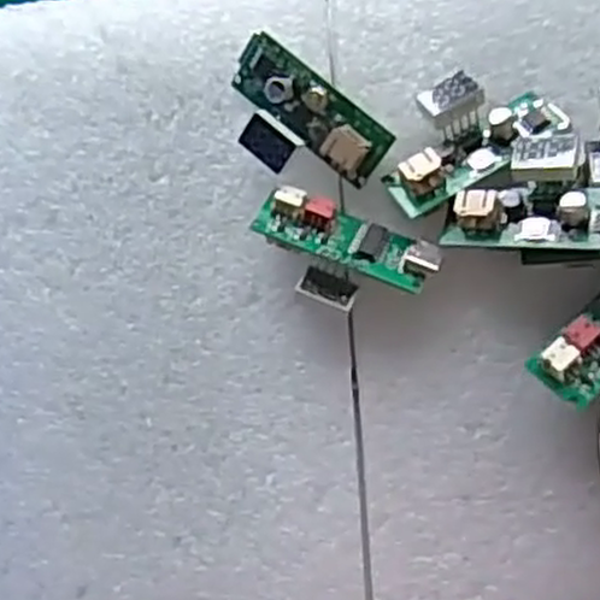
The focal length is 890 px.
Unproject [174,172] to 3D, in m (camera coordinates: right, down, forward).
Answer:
(-0.029, -0.029, 0.202)

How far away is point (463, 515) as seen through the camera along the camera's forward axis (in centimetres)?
18.7

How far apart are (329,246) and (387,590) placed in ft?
0.24

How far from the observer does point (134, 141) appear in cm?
20.3

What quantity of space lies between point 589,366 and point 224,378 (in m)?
0.08

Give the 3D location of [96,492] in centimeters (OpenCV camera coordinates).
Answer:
(-4.5, 4.3, 19.4)

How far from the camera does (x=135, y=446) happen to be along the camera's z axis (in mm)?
195

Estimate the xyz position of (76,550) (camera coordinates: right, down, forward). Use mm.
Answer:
(-49, 55, 193)

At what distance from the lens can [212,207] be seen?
7.90 inches

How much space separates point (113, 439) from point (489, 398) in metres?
0.08

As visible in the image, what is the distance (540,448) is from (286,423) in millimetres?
54

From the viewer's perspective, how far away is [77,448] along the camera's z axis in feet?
0.64

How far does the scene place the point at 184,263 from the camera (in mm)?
199

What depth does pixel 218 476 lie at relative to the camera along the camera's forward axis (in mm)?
193

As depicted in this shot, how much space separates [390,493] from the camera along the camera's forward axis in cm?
18.9

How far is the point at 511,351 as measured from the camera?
19.0cm

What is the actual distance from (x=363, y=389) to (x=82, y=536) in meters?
0.07

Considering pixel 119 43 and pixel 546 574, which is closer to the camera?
pixel 546 574
